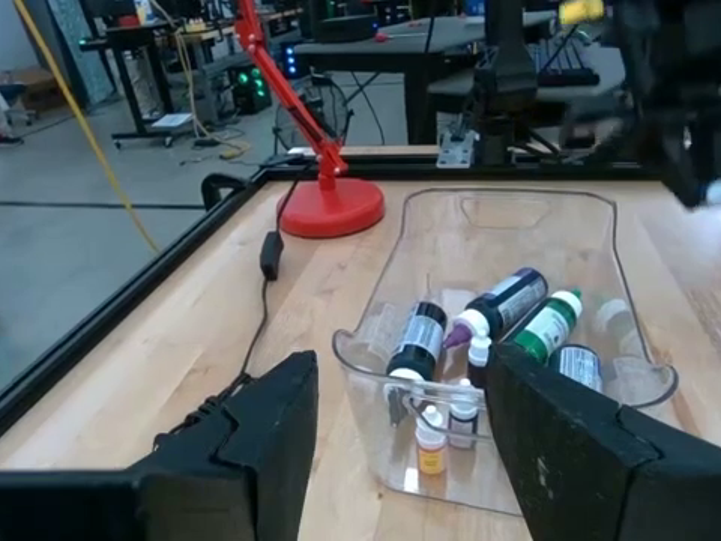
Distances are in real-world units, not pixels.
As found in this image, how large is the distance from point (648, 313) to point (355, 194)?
369 mm

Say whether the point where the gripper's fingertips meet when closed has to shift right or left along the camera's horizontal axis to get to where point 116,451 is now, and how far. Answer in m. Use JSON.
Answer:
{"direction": "left", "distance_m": 0.182}

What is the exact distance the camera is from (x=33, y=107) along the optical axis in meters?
5.248

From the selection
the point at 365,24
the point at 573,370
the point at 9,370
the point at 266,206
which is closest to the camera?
the point at 573,370

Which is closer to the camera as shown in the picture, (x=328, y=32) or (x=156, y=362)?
(x=156, y=362)

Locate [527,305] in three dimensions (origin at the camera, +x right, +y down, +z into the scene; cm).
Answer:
(14.0, 3.0, 41.0)

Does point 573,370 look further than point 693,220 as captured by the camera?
No

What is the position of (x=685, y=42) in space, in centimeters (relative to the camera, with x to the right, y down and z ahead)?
(23.7, -16.6, 35.6)

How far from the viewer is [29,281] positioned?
2270mm

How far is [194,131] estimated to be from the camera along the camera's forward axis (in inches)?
158.73

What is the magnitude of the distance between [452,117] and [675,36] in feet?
2.229

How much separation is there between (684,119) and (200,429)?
0.446 metres

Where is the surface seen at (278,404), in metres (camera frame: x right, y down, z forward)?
(-0.013, 0.021, 0.076)

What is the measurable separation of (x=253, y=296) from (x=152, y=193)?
2.950 m

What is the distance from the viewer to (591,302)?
0.425 meters

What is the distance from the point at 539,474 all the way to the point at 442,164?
68.7cm

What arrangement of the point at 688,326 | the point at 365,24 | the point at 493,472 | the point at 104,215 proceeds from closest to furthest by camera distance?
the point at 493,472
the point at 688,326
the point at 365,24
the point at 104,215

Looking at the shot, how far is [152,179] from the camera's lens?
11.028 feet

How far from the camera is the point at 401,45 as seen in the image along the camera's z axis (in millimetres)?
1114

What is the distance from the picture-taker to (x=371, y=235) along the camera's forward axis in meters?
0.597

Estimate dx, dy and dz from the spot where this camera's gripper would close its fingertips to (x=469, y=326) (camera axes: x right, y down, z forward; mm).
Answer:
(77, 24, 274)

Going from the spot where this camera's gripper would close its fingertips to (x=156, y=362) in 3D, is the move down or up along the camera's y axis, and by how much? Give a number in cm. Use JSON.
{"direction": "down", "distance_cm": 6.1}

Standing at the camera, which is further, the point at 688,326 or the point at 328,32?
the point at 328,32

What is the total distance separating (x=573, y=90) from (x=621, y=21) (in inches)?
19.45

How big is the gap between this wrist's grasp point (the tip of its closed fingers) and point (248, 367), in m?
0.321

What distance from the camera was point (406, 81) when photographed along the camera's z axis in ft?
3.597

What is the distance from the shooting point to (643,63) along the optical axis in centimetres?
39.9
